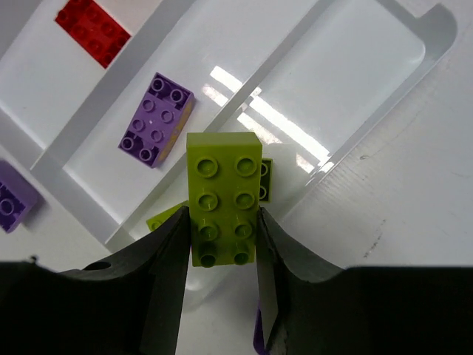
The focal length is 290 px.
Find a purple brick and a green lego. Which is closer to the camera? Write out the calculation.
Purple brick: at (166, 105), depth ≈ 21.0 cm
Green lego: at (224, 160), depth ≈ 11.4 cm
Depths: 11.4 < 21.0
Answer: green lego
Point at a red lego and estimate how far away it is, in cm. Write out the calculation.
Location: (84, 20)
Edge pixels: (78, 43), (106, 14)
Apparent size = √((106 - 78)² + (43 - 14)²) = 40 px
Physical size ≈ 3.1 cm
Depth = focal length × physical size / apparent size = 290 × 3.1 / 40 = 22.5 cm
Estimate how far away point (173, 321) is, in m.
0.102
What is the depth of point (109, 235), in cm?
22.2
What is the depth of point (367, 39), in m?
0.204
